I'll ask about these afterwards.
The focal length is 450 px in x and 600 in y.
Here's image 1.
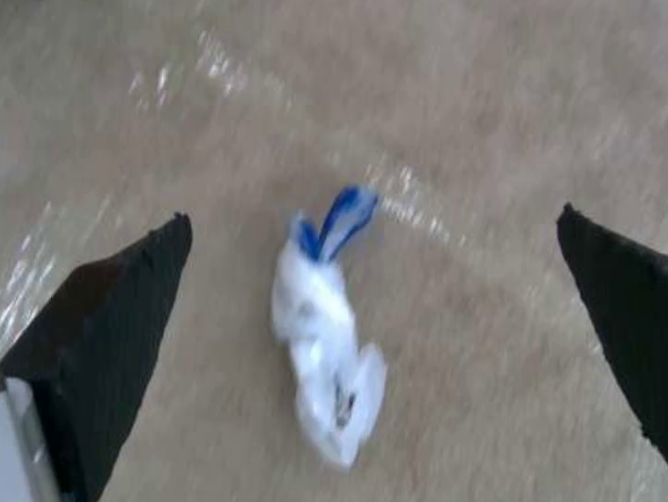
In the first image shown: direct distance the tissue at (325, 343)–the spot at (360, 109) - 21.7 cm.
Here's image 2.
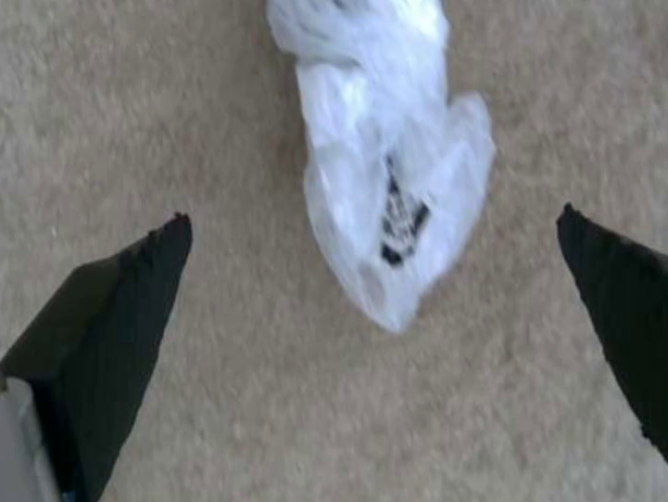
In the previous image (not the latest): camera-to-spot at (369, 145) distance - 47.2 cm.
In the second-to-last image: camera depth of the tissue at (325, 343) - 34.9 cm.
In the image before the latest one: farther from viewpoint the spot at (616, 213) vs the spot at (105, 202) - The spot at (616, 213).
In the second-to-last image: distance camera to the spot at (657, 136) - 56.2 cm.
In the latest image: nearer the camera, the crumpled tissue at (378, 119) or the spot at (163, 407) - The crumpled tissue at (378, 119).
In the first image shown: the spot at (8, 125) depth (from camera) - 40.4 cm.
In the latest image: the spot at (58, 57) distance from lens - 17.6 cm.
